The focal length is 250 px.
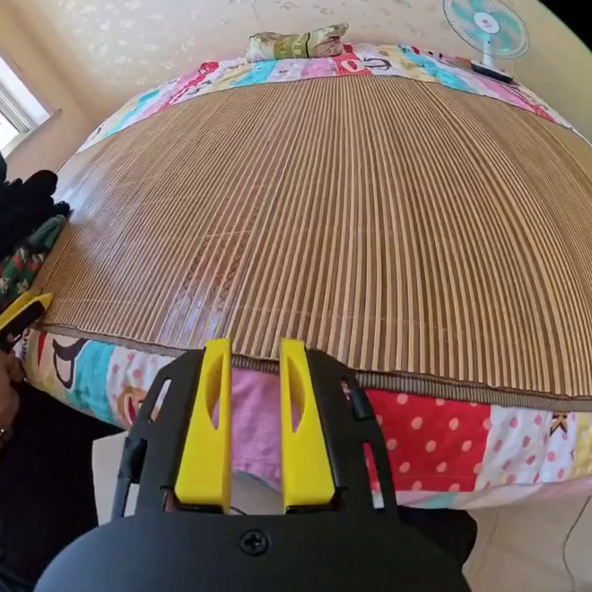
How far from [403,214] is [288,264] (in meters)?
0.141

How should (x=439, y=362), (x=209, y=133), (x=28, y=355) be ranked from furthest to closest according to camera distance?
(x=209, y=133)
(x=28, y=355)
(x=439, y=362)

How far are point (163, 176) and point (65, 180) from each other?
698mm

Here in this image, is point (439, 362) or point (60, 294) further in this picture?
point (60, 294)

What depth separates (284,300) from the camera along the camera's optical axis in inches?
8.90

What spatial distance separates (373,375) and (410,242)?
0.464 ft

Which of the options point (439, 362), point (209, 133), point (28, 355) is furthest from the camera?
point (209, 133)

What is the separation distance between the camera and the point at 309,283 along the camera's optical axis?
232 mm

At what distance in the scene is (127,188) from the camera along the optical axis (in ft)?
1.404

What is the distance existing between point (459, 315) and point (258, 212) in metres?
0.239

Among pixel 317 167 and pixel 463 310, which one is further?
pixel 317 167

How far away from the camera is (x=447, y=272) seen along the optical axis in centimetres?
22.2

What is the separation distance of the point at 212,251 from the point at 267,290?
9.1 cm

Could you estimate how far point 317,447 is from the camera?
6.6 centimetres

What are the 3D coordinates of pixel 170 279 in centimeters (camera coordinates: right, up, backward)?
(-14.1, 2.3, -26.4)

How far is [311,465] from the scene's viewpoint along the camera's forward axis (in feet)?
0.198

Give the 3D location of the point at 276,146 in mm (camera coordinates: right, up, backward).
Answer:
(-23, 251, -391)

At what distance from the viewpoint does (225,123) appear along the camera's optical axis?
50.0 centimetres

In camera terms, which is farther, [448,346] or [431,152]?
[431,152]

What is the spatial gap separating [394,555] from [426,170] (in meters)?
0.394

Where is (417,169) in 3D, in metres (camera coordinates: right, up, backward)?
(0.169, 0.176, -0.313)

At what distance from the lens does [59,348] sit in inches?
9.74

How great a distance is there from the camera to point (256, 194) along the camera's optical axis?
0.319 metres
